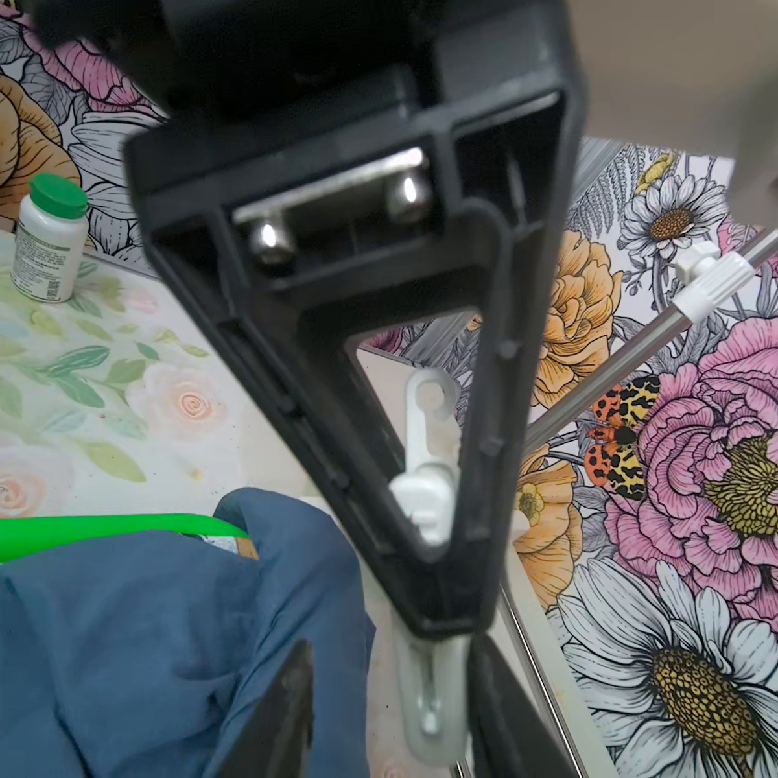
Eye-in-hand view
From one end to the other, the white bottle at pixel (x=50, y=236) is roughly 10.9 centimetres.
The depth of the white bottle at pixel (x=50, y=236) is 38.1 centimetres.
